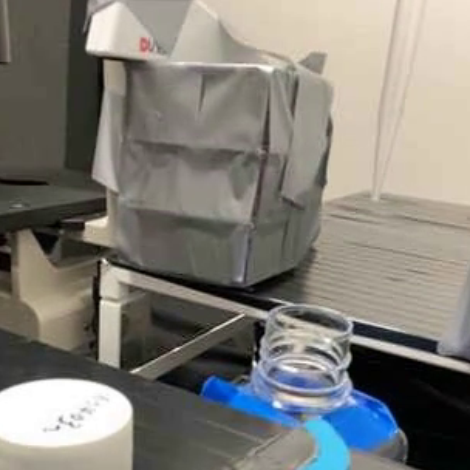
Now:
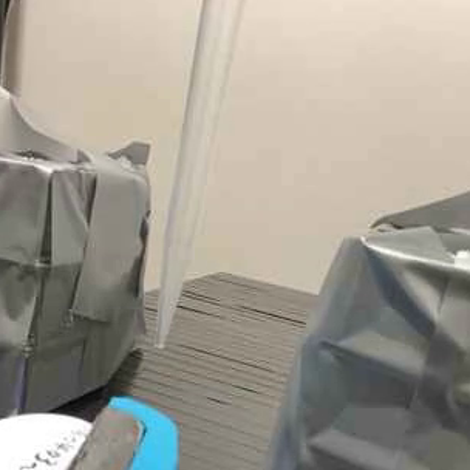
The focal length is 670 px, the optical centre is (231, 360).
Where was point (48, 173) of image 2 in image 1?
[269, 72]
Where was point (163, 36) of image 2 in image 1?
out of view
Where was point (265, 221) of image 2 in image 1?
[413, 137]
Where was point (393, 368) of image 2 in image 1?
out of view
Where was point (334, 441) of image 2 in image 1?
out of view
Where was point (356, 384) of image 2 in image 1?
out of view
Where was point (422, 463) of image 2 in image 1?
out of view
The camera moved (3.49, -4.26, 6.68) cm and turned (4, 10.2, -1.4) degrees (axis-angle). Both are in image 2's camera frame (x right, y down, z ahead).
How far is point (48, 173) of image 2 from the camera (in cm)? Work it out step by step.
In image 1: (269, 72)
Lens distortion: small
With the camera's turn undone = (269, 72) rotated by (-4, -10.2, 1.4) degrees = (156, 124)
Disparity in x = 156 - 48 = 108 px
Pixels from centre = 156 - 231 = -75 px
Depth = (focal length * move right - pixels from centre * move ahead) / disparity = (670 * 3.49 - (-75) * 6.68) / 108 = (2338.3 - (-501)) / 108 = 2839.3 / 108 = 26.3 cm
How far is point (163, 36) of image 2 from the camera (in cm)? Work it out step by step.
In image 1: out of view, so can't triangulate
Depth: about 77.6 cm
